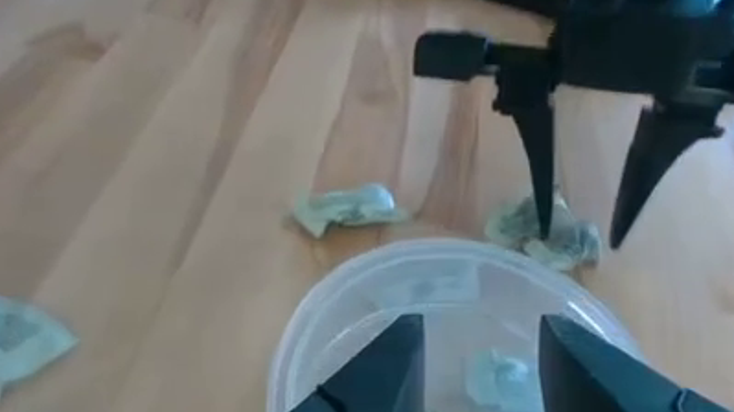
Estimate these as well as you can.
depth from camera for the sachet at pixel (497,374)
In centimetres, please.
Its depth is about 24.5 centimetres.
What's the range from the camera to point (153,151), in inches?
About 12.4 inches.
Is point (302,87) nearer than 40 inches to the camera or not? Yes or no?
yes
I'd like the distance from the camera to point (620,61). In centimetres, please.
Roughly 21.4 centimetres from the viewpoint.
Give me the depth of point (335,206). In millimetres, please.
301 millimetres or so.
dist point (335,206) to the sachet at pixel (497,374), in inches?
~4.5 inches
